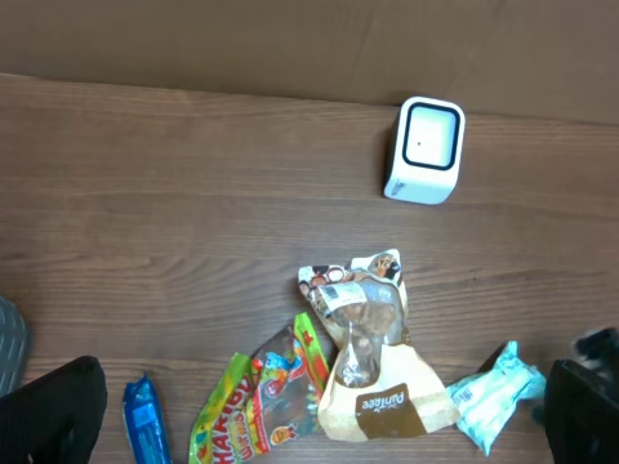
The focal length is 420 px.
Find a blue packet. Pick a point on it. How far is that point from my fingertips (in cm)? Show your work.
Where the fingertips would meet: at (317, 381), depth ≈ 9.5 cm
Blue packet: at (142, 406), depth ≈ 43.0 cm
Ahead = object depth − fingertip depth = 43.0 − 9.5 = 33.5 cm
Right of the fingertips ≈ -18.5 cm
Down from the fingertips ≈ 14.6 cm
Straight-line distance = √(ahead² + right² + down²) = √(33.5² + (-18.5)² + 14.6²) = 41.0 cm
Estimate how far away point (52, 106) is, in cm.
57.1
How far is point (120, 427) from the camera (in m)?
0.45
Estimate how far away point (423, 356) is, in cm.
53.3
